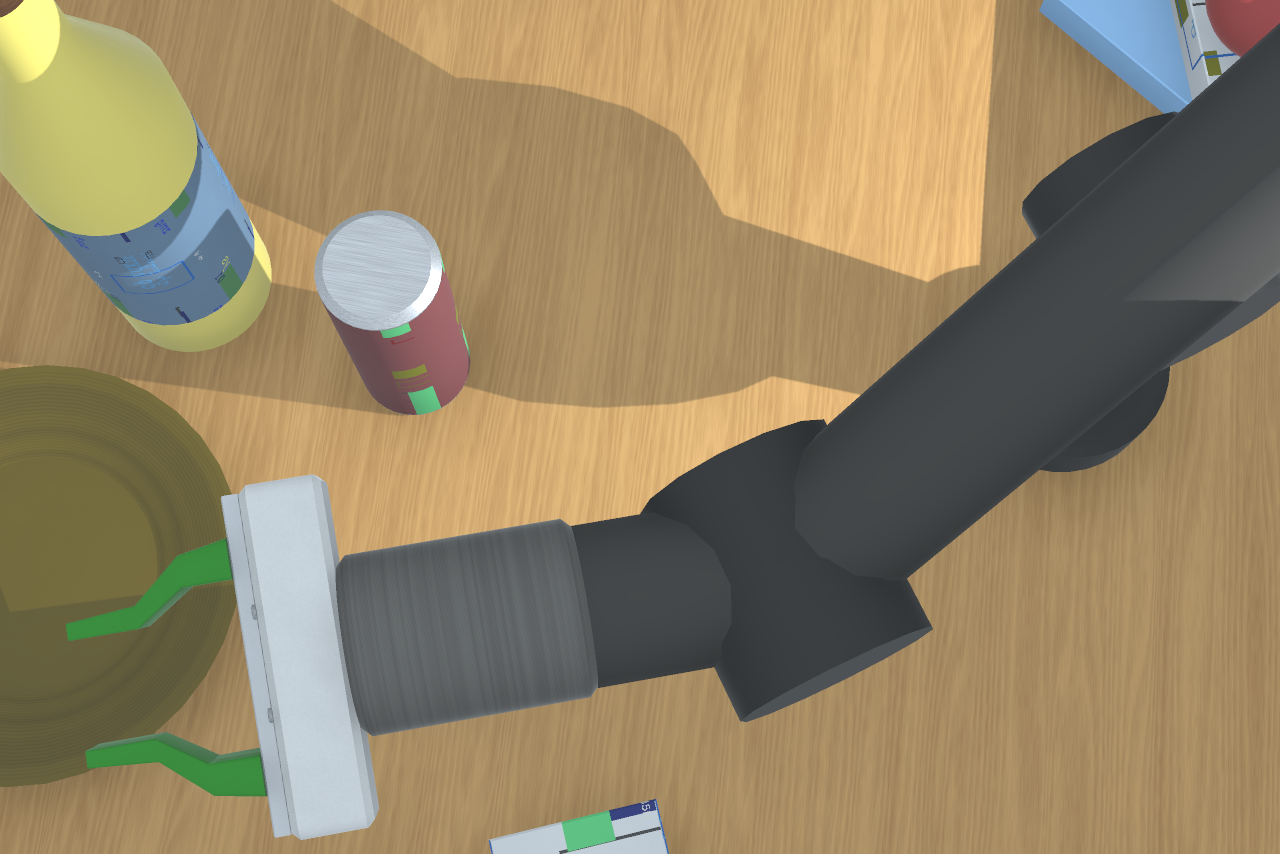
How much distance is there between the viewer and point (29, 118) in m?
0.638

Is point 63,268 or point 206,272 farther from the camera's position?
point 63,268

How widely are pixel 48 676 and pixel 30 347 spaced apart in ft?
0.534

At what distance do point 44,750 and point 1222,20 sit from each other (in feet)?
2.079

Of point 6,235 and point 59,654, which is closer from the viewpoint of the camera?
point 59,654

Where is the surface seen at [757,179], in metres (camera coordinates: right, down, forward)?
(0.059, -0.124, 0.874)

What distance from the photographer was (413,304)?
0.714 metres

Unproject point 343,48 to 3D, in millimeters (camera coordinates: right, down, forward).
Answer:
(-152, -194, 894)

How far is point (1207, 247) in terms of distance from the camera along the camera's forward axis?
0.504 metres

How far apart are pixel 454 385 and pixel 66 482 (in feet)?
0.625

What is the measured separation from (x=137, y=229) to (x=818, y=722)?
1.216 feet

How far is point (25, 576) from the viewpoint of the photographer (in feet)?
2.673

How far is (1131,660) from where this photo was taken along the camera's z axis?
2.652ft

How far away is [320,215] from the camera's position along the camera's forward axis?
86.8 centimetres

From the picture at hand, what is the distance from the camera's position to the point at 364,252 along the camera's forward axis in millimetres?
720

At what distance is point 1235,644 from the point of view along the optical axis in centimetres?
81.0

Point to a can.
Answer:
(394, 310)
